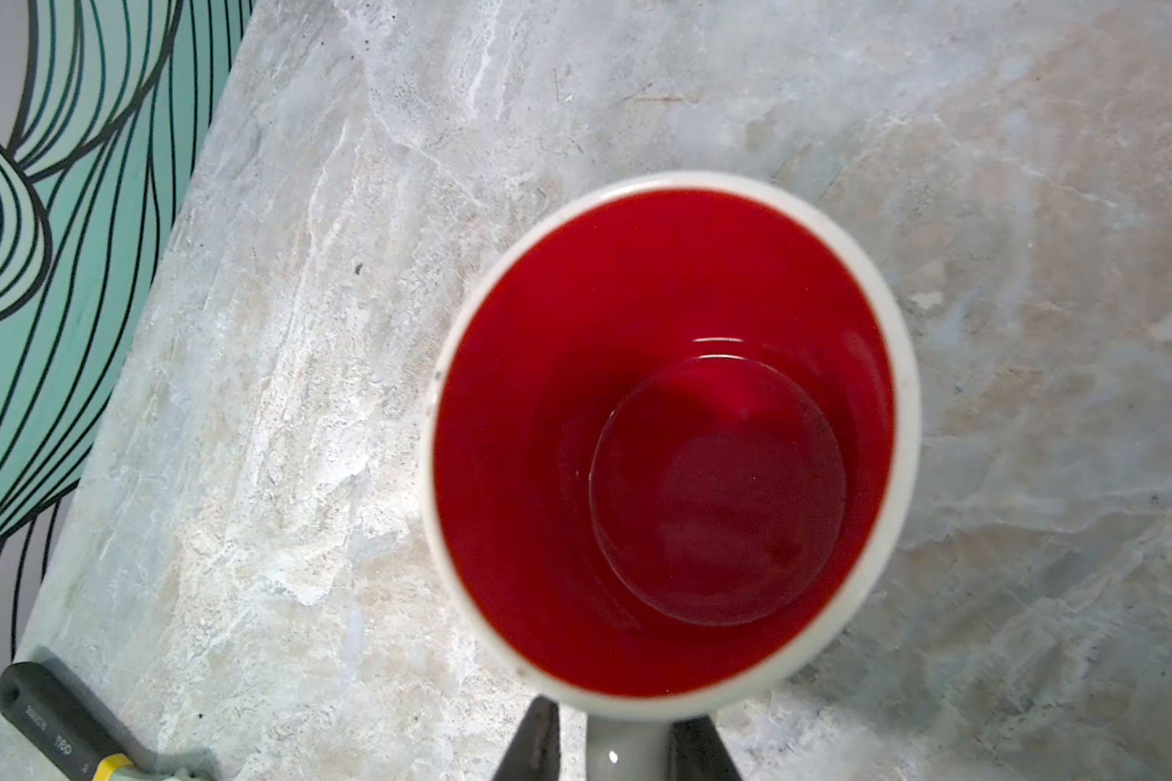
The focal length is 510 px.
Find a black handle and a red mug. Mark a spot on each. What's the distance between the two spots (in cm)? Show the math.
Black handle: at (42, 708), depth ≈ 23.0 cm
Red mug: at (675, 407), depth ≈ 14.7 cm
Offset across the image ≈ 30.1 cm
Depth offset = 23.0 − 14.7 = 8.3 cm
Distance = √(offset across the image² + depth offset²) = √(30.1² + 8.3²) = 31.2 cm
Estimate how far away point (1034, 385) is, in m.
0.13
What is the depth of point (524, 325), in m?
0.11
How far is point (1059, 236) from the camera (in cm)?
14.0
